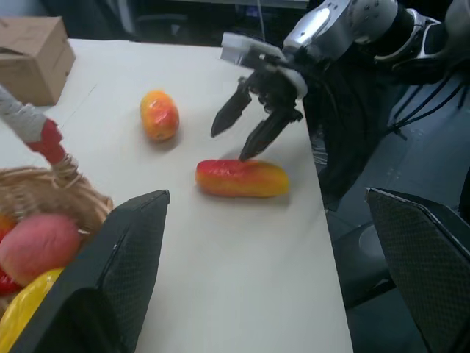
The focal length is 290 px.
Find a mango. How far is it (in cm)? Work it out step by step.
Position in the image: (232, 178)
Edge pixels: (195, 177), (288, 179)
Apparent size = √((288 - 195)² + (179 - 177)²) = 93 px
Physical size ≈ 11.0 cm
Distance = focal length · physical size / apparent size = 290 · 11.0 / 93 = 34.3 cm
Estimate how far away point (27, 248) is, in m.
0.238
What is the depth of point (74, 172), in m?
0.227
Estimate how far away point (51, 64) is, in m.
0.514
